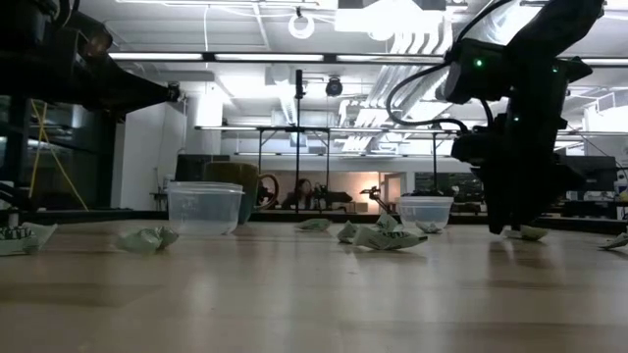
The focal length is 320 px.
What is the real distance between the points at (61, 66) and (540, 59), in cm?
53.4
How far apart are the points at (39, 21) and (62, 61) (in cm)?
13.7
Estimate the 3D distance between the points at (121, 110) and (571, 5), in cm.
56.4
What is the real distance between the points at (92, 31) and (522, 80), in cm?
52.6
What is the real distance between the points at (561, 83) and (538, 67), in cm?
3.1
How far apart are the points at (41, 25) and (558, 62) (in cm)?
62.5
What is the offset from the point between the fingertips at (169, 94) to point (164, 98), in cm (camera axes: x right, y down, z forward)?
-1.0, 0.3, 0.8
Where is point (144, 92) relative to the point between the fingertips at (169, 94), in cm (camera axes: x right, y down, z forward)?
-1.9, 0.5, -2.8
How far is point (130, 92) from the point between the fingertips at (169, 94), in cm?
4.9
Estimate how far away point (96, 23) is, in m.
0.401
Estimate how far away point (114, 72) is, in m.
0.395
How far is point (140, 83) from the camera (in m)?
0.408
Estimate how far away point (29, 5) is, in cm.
38.7
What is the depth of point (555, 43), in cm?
36.6
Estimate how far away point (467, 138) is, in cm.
35.7
